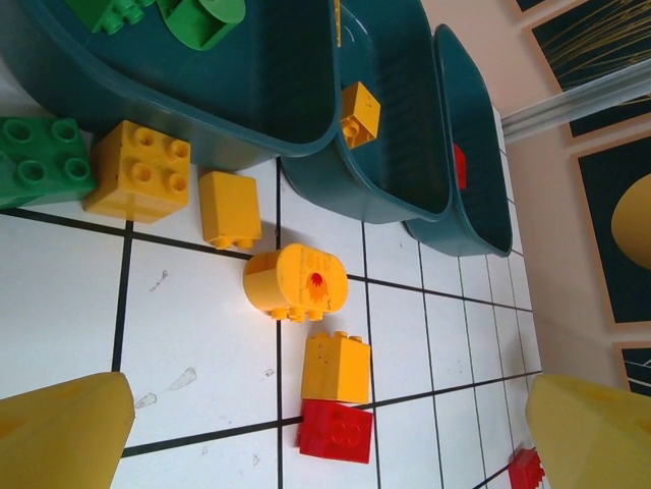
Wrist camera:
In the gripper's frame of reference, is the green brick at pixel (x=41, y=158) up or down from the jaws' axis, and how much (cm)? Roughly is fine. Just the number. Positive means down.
-3
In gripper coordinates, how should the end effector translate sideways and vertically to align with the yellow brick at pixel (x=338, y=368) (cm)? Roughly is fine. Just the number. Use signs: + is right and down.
[1, 11]
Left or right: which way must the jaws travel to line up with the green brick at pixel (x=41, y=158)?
left
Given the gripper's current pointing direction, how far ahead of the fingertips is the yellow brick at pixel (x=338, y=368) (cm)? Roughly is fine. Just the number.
12
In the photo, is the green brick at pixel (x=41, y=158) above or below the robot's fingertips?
above
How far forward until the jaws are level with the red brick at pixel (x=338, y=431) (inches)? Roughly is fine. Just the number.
4
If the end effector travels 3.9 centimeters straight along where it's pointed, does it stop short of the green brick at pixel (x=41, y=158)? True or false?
true
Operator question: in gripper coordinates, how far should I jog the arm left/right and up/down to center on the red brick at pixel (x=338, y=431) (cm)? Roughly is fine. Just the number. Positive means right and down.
[1, 14]
